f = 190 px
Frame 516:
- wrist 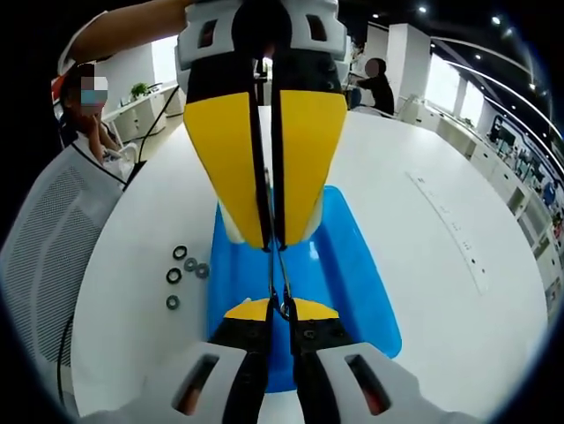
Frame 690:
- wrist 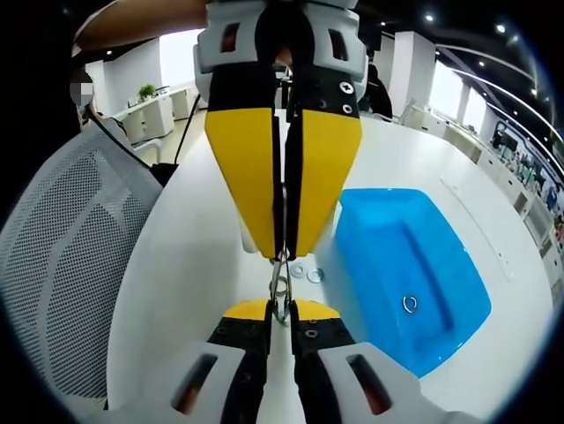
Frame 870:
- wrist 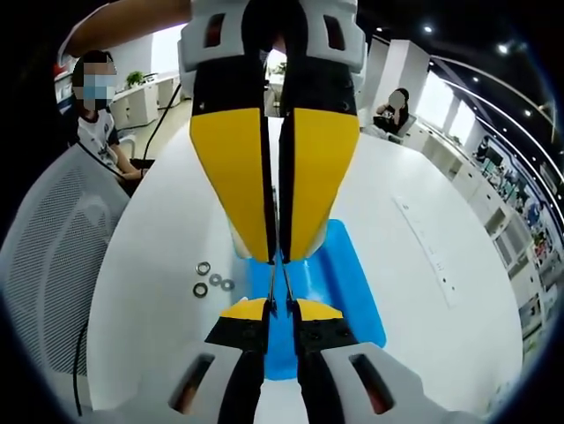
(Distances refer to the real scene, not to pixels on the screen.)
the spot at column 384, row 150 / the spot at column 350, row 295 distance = 65 centimetres
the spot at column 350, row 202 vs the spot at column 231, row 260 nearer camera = the spot at column 231, row 260
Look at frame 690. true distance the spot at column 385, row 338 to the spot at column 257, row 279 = 12 centimetres
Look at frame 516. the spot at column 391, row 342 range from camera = 9 centimetres
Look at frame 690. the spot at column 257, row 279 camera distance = 16 centimetres
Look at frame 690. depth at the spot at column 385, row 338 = 9 centimetres
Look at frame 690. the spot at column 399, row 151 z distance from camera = 40 centimetres
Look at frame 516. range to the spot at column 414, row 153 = 41 centimetres
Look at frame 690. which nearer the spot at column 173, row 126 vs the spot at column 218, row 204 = the spot at column 218, row 204
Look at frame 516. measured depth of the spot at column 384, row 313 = 10 centimetres
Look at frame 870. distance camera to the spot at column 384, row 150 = 63 centimetres
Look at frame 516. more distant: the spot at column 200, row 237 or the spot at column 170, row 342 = the spot at column 200, row 237
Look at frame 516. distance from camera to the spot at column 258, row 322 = 8 centimetres
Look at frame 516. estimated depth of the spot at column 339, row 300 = 15 centimetres
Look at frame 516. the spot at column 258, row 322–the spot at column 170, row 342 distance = 12 centimetres
